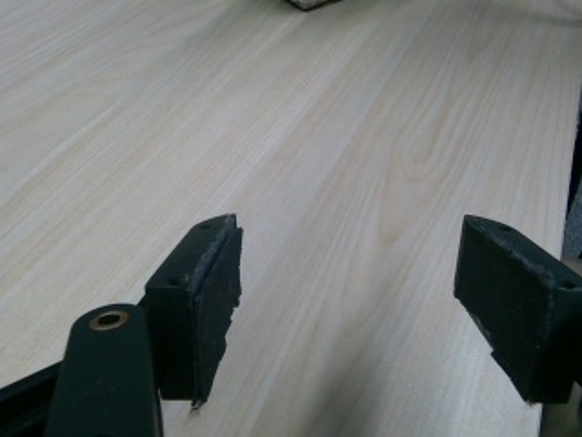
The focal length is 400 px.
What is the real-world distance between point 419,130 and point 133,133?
0.15 m

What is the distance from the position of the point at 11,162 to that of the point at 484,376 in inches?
8.72

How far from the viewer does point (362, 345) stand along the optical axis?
0.14 meters

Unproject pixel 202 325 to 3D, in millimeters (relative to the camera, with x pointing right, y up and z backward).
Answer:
(-16, -19, -72)

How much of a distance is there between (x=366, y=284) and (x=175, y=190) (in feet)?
0.31

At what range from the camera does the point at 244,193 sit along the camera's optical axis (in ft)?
0.59

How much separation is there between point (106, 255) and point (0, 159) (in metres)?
0.08

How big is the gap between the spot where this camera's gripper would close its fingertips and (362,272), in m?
0.05

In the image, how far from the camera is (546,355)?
6.8 centimetres

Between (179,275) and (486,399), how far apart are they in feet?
0.37

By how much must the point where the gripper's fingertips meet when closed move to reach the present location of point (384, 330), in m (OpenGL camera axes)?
(0.018, -0.033, -0.029)

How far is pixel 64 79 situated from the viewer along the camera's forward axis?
22.9cm

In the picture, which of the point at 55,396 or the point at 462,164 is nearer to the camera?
the point at 55,396

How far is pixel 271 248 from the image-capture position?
0.535 ft

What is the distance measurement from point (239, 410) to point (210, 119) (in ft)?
0.47

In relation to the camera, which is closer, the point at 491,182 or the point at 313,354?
the point at 313,354

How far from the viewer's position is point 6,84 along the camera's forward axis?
22.6 centimetres

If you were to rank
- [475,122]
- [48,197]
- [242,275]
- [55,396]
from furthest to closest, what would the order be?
[475,122] → [48,197] → [242,275] → [55,396]

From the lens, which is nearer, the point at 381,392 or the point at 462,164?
the point at 381,392

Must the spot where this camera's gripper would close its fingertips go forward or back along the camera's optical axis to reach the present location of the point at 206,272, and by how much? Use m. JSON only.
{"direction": "back", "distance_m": 0.036}

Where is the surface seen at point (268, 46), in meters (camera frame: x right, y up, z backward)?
(-0.014, 0.108, -0.248)

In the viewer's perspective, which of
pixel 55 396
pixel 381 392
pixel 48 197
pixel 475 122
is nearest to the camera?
pixel 55 396

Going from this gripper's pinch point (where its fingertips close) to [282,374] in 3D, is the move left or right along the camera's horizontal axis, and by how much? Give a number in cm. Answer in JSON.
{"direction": "left", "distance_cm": 1.9}

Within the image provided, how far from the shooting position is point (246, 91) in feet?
0.73

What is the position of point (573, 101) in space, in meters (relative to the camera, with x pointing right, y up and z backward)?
(0.164, 0.068, -0.217)

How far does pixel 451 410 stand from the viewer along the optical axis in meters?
0.13

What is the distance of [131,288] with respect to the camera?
15.4 centimetres
